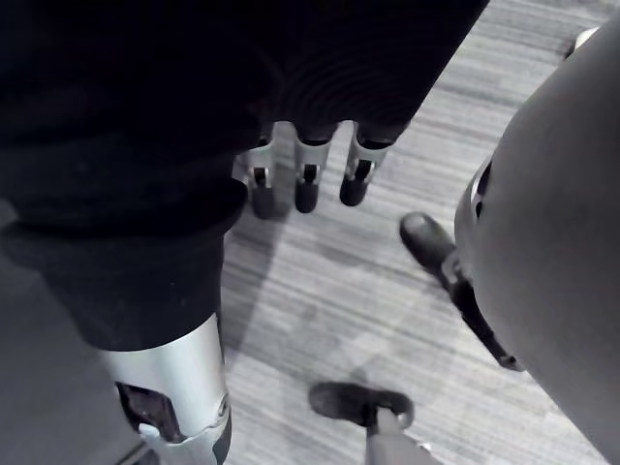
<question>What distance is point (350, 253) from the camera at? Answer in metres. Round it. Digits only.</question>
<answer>0.56</answer>
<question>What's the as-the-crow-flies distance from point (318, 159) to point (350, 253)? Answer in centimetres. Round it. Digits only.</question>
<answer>43</answer>
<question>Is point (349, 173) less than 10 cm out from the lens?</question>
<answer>No.</answer>
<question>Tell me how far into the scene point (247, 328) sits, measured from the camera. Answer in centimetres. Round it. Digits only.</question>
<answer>60</answer>
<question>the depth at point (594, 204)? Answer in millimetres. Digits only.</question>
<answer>100</answer>
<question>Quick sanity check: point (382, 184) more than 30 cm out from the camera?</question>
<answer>Yes.</answer>
